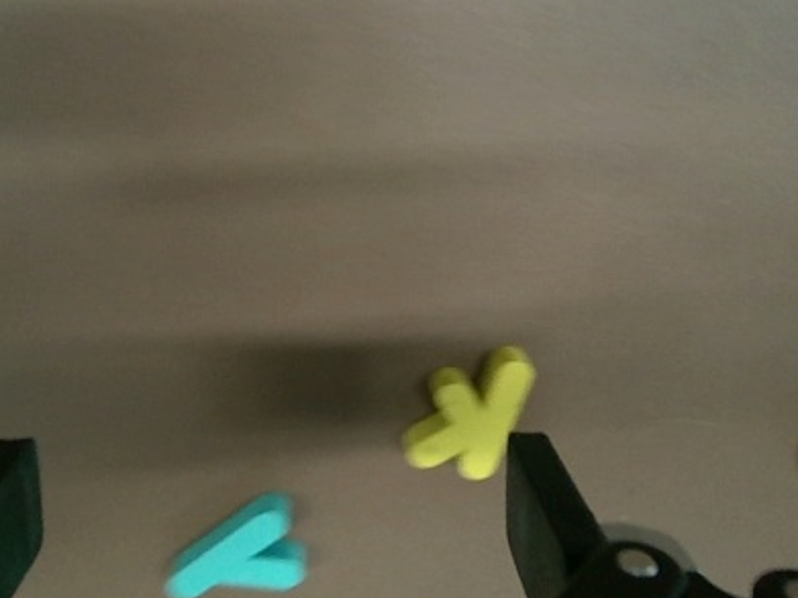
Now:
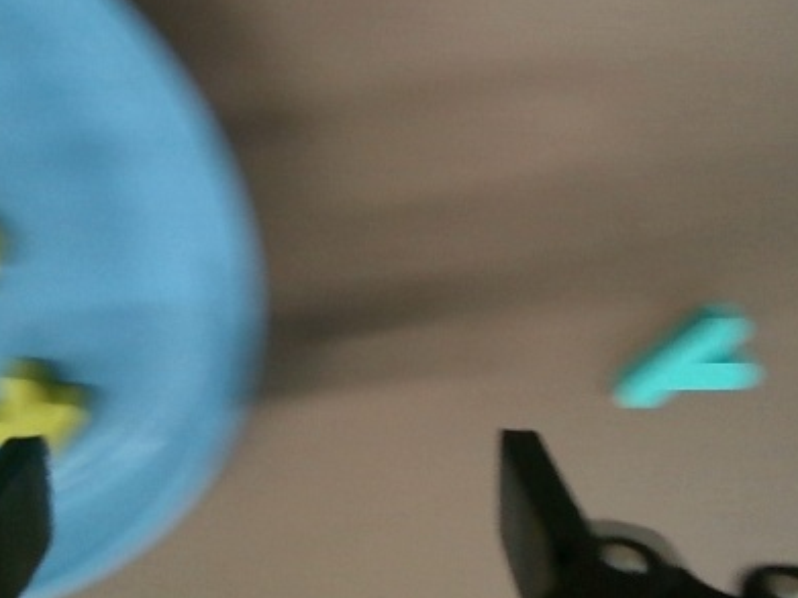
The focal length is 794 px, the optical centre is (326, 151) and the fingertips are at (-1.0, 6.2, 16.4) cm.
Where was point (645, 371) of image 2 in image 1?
[197, 562]
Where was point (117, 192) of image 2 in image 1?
out of view
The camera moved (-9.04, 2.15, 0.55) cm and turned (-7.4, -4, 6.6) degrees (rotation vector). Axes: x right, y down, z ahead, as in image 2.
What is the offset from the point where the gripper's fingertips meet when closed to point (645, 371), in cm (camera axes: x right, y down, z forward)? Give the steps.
In image 1: (197, 562)
Lens distortion: small
Without the rotation = (197, 562) rotated by (7.4, 4, -6.6) degrees = (298, 445)
Disparity in x = 298 - 645 = -347 px
Pixels from centre = 298 - 326 = -28 px
Depth = (focal length * move right - pixels from centre * move ahead) / disparity = (794 * (-9.04) - (-28) * 0.55) / (-347) = (-7177.76 - (-15.4)) / (-347) = -7162.36 / (-347) = 20.6 cm
Right of the camera = (x - centre x) * depth / focal length = (645 - 326) * 20.6 / 794 = 8.3 cm
Down from the camera = (y - centre y) * depth / focal length = (371 - 151) * 20.6 / 794 = 5.7 cm
Offset = (right, down, depth) - fingertips = (8.3, 5.7, 20.6) - (-1.0, 6.2, 16.4) = (9.3, -0.5, 4.2) cm
Between the fingers? no
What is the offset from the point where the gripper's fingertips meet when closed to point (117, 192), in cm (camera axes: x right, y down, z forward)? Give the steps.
In image 1: out of view, so can't triangulate
Depth ~ 18.2 cm
Right of the camera = (x - centre x) * depth / focal length = (117 - 326) * 18.2 / 794 = -4.8 cm
Down from the camera = (y - centre y) * depth / focal length = (192 - 151) * 18.2 / 794 = 0.9 cm
Offset = (right, down, depth) - fingertips = (-4.8, 0.9, 18.2) - (-1.0, 6.2, 16.4) = (-3.8, -5.3, 1.8) cm
Between the fingers? no
